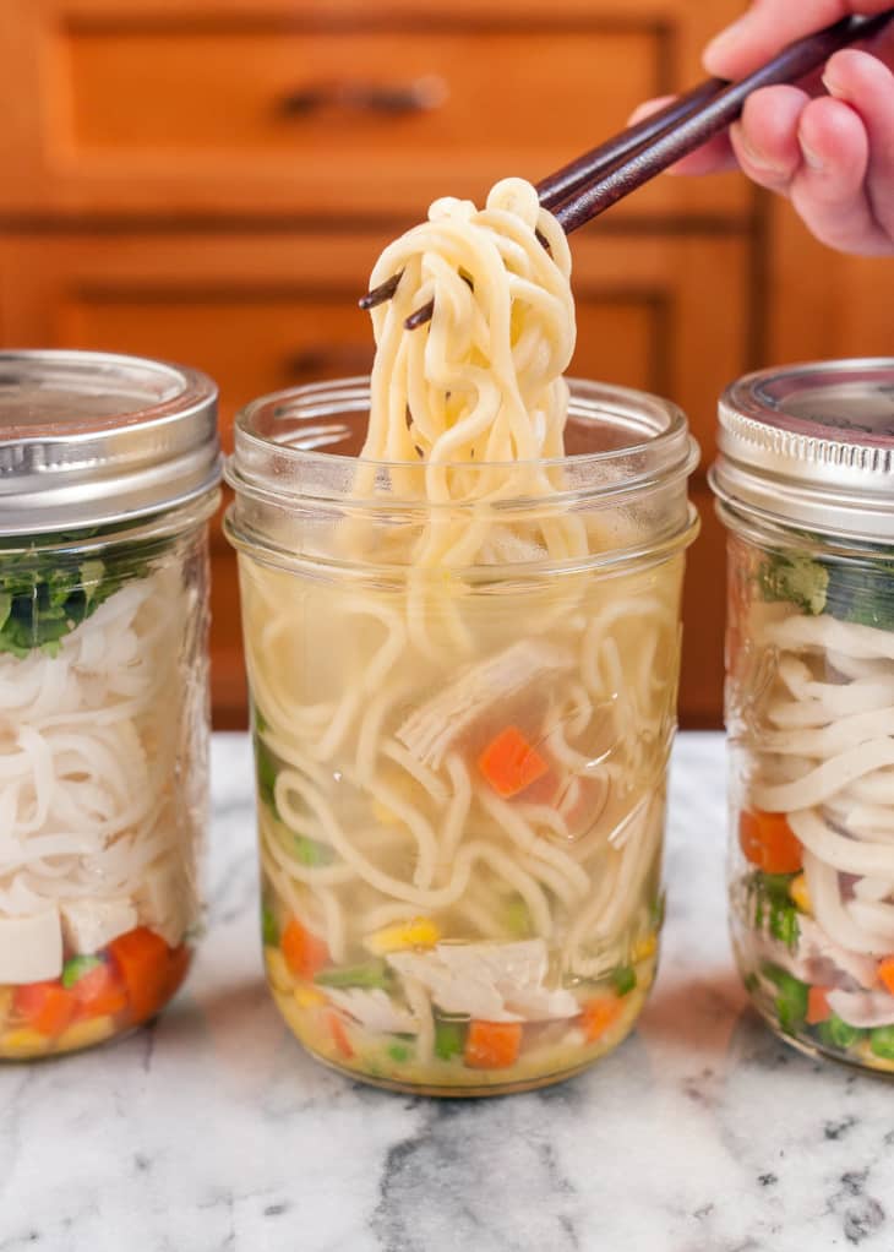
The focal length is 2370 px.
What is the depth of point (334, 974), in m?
0.454
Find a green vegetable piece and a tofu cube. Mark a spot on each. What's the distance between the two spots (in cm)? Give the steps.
Green vegetable piece: at (356, 975), depth ≈ 45.1 cm
Tofu cube: at (97, 923), depth ≈ 46.2 cm
Offset across the image ≈ 5.2 cm
Depth offset = 46.2 − 45.1 = 1.1 cm
Straight-line distance = √(offset across the image² + depth offset²) = √(5.2² + 1.1²) = 5.3 cm
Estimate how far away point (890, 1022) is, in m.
0.451
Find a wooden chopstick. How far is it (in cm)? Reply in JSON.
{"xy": [708, 121], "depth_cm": 48.6}
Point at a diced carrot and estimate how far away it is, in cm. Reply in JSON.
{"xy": [142, 969], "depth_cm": 47.2}
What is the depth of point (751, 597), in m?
0.462
